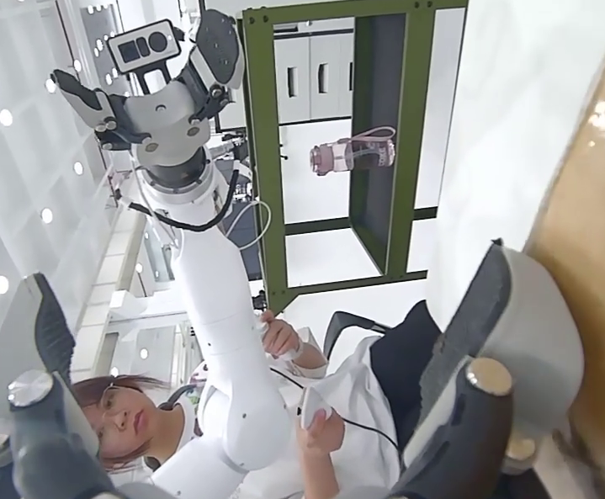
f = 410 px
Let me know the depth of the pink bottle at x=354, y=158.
About 1009 mm from the camera.
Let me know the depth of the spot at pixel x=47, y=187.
About 5569 mm from the camera.
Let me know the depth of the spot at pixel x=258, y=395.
About 502 mm from the camera.
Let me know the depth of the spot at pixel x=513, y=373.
About 79 mm from the camera.
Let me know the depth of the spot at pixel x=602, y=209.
About 76 mm from the camera.
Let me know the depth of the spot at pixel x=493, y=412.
About 71 mm from the camera.
